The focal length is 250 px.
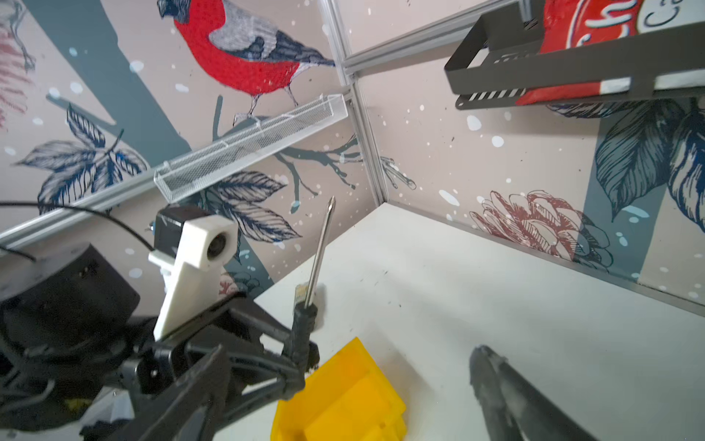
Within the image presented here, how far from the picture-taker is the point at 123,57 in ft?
1.553

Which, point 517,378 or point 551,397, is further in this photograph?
point 551,397

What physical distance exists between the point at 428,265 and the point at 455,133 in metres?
0.293

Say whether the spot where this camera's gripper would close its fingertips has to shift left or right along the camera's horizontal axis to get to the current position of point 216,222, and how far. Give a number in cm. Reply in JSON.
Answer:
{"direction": "left", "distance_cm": 9.6}

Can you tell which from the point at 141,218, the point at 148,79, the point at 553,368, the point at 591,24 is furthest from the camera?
the point at 141,218

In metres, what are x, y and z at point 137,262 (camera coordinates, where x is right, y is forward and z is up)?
(-0.487, 0.562, -0.098)

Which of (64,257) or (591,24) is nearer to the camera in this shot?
(64,257)

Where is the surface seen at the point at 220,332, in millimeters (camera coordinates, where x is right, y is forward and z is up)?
(-94, 177, -78)

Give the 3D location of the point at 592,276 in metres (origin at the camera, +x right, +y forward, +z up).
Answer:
(0.426, 0.435, -0.098)

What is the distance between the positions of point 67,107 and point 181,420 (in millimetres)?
653

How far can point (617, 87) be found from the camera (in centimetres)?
23.3

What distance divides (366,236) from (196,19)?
0.618 metres

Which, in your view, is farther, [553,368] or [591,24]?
[553,368]

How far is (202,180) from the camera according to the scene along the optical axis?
51.1cm

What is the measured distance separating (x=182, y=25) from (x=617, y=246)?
0.913 metres

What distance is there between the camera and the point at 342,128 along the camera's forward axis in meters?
0.771

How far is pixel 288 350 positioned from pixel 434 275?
441 millimetres

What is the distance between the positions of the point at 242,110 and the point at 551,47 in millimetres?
596

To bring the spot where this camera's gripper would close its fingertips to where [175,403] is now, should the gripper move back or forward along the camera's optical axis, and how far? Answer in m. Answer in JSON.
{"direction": "back", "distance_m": 0.028}

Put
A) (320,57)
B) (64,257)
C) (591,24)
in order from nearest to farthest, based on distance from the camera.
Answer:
(64,257) → (591,24) → (320,57)

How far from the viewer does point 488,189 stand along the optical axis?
1.877 feet

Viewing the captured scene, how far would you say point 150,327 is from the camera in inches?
8.06

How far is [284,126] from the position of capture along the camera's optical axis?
62.1 cm

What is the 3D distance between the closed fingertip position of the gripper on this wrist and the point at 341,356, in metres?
0.325

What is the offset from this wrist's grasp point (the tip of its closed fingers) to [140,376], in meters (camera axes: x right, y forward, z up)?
(-0.129, 0.058, -0.041)

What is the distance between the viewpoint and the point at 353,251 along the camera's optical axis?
0.704 m

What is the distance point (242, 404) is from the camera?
16.5 centimetres
